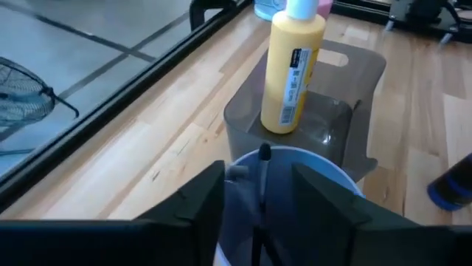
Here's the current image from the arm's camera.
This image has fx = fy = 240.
If they were matching objects, which would take up fewer pixels in this wrist-camera shot, the yellow bottle at pixel <293, 70> or the brush at pixel <262, 193>?
the yellow bottle

If you set aside whichever of the purple cup at pixel <282, 182> and the yellow bottle at pixel <293, 70> is farther from the camera, is the purple cup at pixel <282, 182> what remains?
yes

Trimming the image upward from its lower edge, which of the yellow bottle at pixel <293, 70> or the purple cup at pixel <282, 182> is the last to be trimmed off?
the yellow bottle

